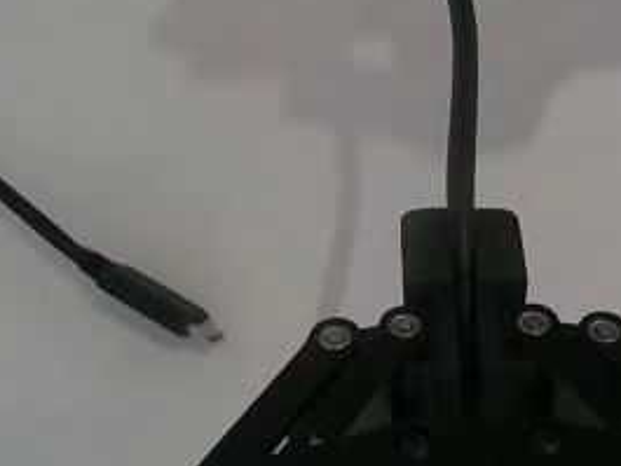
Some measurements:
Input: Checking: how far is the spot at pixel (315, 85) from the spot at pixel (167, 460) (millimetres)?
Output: Around 111 mm.
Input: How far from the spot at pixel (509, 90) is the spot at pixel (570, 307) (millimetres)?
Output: Around 68 mm.
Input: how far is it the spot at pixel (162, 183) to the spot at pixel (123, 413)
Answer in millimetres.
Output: Around 63 mm.
